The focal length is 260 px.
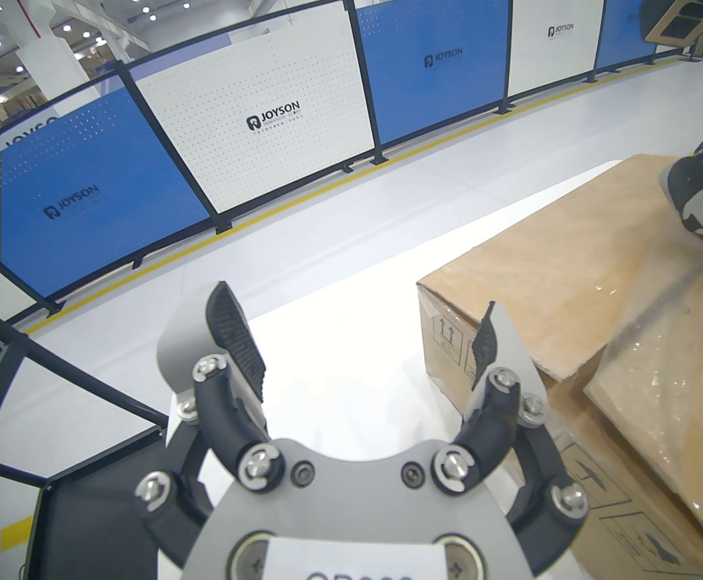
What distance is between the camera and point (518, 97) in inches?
102.62

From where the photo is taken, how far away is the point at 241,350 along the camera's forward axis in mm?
103

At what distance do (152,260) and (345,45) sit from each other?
2.234 m

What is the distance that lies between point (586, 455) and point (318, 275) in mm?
1409

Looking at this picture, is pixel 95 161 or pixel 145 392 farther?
pixel 95 161

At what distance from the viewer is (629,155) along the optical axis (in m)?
1.610

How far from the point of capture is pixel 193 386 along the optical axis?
79 millimetres

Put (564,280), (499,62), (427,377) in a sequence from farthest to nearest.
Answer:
(499,62) > (427,377) > (564,280)

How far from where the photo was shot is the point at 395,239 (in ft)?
5.079

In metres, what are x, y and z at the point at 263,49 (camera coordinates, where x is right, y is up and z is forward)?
(-0.625, 1.576, 1.626)

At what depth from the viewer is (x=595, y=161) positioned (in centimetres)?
164.2

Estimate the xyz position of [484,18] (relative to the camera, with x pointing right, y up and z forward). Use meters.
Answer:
(1.058, 2.307, 2.028)

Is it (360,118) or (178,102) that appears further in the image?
(360,118)

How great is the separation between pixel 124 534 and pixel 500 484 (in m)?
0.696

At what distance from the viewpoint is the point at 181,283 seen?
5.743ft

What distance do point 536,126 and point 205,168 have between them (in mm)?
2776

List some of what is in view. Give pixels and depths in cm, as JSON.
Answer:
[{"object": "box", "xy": [550, 259], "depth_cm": 19.1}]

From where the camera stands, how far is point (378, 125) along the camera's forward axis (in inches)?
88.81
